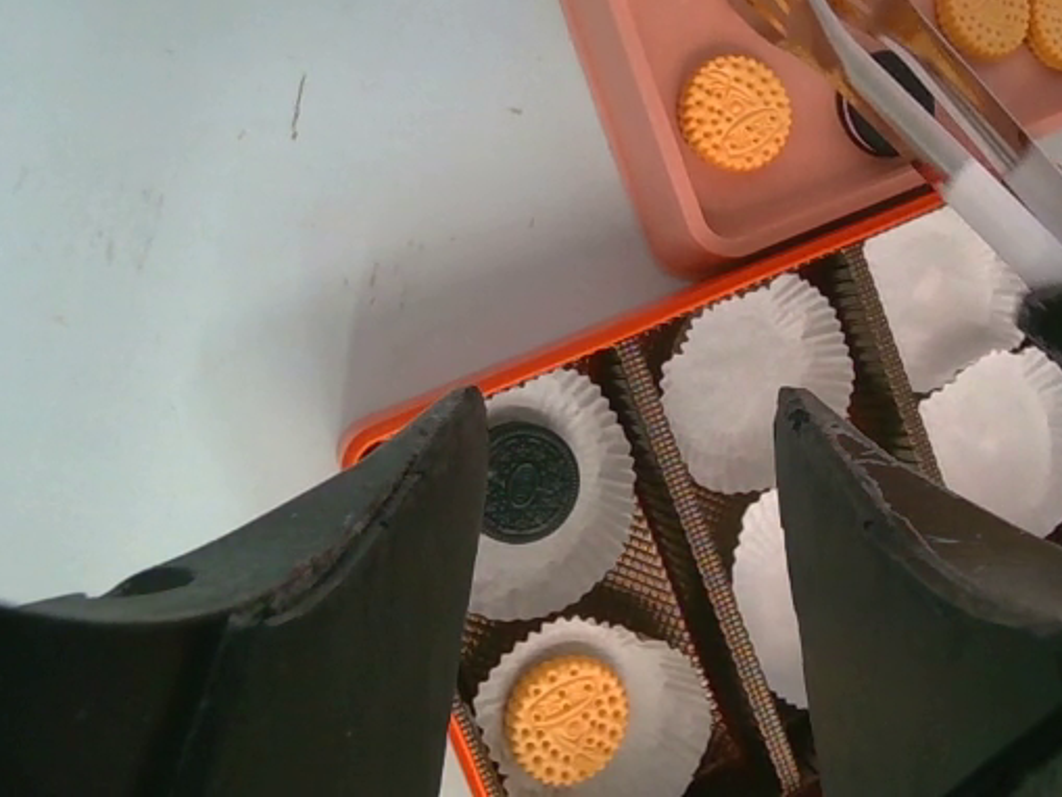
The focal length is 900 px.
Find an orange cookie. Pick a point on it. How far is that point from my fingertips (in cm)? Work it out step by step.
Where the fingertips would meet: pixel (629, 408), depth ≈ 14.9 cm
Orange cookie: pixel (564, 718), depth ≈ 34.1 cm
Forward = object depth - fingertip depth = 34.1 - 14.9 = 19.2 cm
Right of the fingertips ≈ -2.7 cm
Down from the fingertips ≈ 14.2 cm
Distance = sqrt(forward^2 + right^2 + down^2) = sqrt(19.2^2 + (-2.7)^2 + 14.2^2) = 24.0 cm
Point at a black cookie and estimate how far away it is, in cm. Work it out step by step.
Position in the image: (531, 480)
Edges: (529, 542), (536, 421)
Size in the image = sqrt((536 - 529)^2 + (542 - 421)^2) = 121 px
True size ≈ 4.6 cm
Depth = focal length * true size / size in the image = 900 * 4.6 / 121 = 34.2 cm
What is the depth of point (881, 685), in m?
0.083
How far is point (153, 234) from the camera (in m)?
0.319
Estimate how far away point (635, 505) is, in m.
0.347
